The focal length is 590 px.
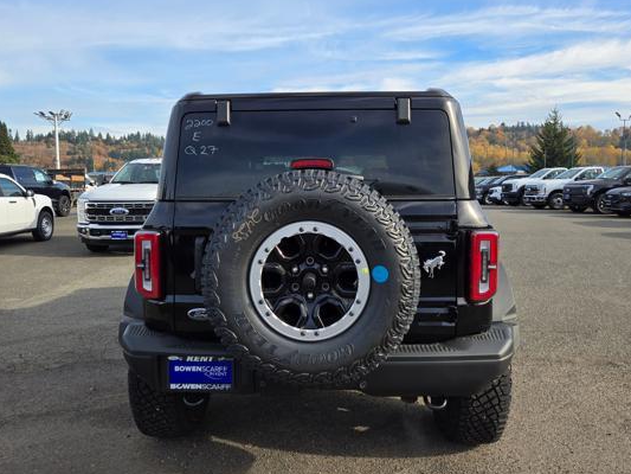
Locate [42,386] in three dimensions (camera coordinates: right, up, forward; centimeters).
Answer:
(-207, -113, 439)

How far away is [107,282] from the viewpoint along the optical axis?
841 cm

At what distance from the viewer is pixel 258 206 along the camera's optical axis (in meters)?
2.62

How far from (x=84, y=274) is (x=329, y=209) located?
24.9ft

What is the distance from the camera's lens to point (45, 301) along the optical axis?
7.25m

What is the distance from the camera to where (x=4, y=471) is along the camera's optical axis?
10.5 ft

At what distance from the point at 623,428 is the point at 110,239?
30.3ft

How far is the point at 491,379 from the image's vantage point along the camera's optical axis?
2.94 metres

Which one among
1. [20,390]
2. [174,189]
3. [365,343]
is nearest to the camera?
[365,343]

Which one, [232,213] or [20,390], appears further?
[20,390]

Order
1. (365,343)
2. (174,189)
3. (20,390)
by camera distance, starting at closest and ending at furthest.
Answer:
(365,343), (174,189), (20,390)

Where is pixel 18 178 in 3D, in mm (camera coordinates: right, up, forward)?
(-9434, 1862, 18321)

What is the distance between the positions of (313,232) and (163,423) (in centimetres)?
161

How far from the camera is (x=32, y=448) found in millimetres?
3444

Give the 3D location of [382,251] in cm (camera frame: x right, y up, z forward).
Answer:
(30, -7, 262)

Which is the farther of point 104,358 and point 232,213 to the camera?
point 104,358

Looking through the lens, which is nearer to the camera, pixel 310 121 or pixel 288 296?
pixel 288 296

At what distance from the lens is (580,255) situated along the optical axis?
1115 centimetres

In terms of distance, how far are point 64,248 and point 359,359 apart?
1145 cm

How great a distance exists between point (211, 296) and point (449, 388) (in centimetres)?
124

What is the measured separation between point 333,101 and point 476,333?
4.77 ft

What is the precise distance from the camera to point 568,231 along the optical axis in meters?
15.6

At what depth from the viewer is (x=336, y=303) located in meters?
2.72
